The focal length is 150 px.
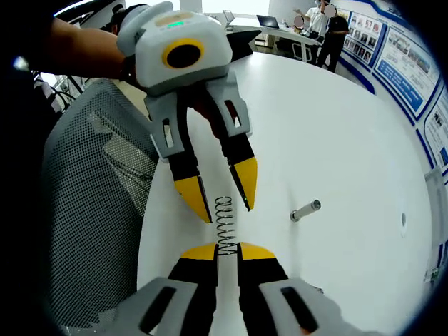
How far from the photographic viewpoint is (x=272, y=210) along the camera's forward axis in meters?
0.19

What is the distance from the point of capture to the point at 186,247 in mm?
168

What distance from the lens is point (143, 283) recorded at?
5.48 inches

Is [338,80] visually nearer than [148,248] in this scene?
No

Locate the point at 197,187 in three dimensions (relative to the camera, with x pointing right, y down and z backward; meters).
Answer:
(-0.022, 0.017, -0.123)

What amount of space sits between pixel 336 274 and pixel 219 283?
176mm

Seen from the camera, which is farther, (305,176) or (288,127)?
(288,127)

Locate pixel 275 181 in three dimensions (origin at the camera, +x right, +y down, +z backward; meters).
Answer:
(0.075, 0.020, -0.212)

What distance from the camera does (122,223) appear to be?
0.18m

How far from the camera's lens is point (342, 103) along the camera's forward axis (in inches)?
13.25

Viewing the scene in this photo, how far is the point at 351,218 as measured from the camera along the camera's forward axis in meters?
0.18

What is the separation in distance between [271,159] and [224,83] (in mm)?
146

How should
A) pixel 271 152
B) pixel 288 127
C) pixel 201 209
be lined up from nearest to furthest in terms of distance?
1. pixel 201 209
2. pixel 271 152
3. pixel 288 127

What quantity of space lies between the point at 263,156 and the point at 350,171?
188 millimetres

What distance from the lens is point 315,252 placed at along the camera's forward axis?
0.518ft

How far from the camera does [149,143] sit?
239mm

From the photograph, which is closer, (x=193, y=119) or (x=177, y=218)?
(x=177, y=218)

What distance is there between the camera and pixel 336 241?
16.1cm

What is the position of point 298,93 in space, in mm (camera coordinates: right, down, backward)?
(198, -204, -333)

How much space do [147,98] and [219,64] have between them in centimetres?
7.1

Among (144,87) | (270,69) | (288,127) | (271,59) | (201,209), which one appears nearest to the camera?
(144,87)

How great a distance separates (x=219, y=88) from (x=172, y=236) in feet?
0.59

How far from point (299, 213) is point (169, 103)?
187 millimetres
